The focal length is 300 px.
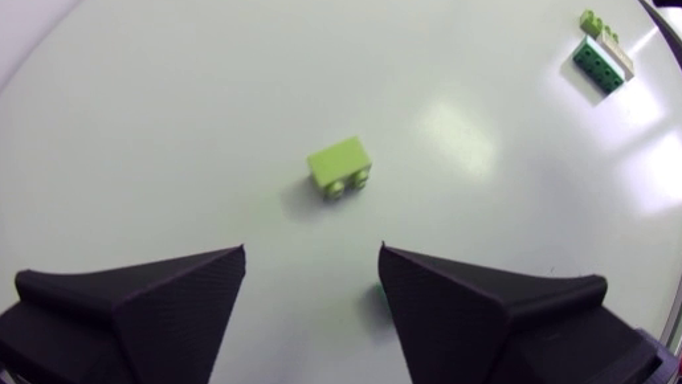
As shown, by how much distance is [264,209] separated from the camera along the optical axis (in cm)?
18.6

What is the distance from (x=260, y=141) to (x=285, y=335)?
0.129m

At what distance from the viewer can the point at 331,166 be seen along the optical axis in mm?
161

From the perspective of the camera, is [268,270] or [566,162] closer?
[268,270]

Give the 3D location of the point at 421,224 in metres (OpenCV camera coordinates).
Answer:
(0.052, 0.021, 0.186)

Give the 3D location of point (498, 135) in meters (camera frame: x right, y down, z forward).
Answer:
(0.121, -0.040, 0.204)

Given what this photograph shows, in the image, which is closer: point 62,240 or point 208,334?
point 208,334

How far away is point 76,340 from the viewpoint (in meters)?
0.034

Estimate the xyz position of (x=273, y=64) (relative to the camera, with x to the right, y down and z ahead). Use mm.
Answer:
(-51, -99, 214)

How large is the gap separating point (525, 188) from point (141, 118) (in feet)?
1.001

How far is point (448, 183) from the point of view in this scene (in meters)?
0.193

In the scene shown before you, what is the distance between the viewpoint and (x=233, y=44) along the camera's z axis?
219mm

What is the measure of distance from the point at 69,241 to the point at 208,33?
0.222 m

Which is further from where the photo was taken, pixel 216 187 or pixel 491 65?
pixel 491 65

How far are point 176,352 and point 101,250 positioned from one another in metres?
0.180

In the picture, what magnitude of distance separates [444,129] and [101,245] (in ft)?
0.893

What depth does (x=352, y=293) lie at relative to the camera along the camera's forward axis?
0.574 ft

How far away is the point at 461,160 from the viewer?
0.648 ft

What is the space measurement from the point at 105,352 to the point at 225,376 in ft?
0.509

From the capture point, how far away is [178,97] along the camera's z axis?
20.6 cm

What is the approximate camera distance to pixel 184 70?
21.2cm
